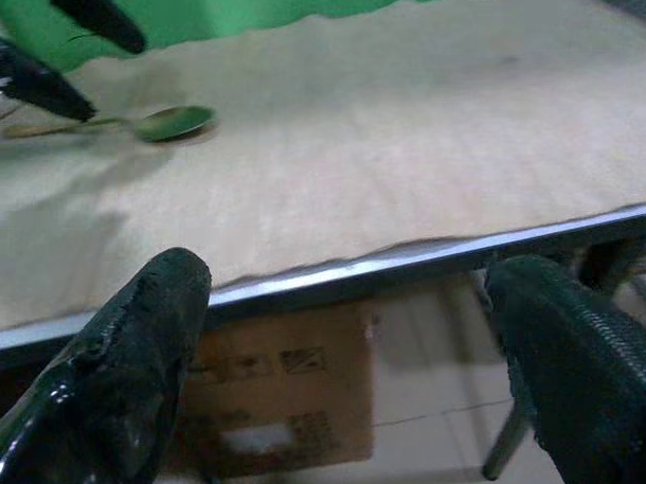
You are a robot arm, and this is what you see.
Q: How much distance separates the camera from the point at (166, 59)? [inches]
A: Roughly 16.1 in from the viewpoint.
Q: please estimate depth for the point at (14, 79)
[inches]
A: Depth: 9.0 in.
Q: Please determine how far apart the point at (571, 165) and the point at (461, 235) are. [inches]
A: My estimate is 3.3 in.
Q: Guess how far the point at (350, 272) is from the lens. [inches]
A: 8.5 in.
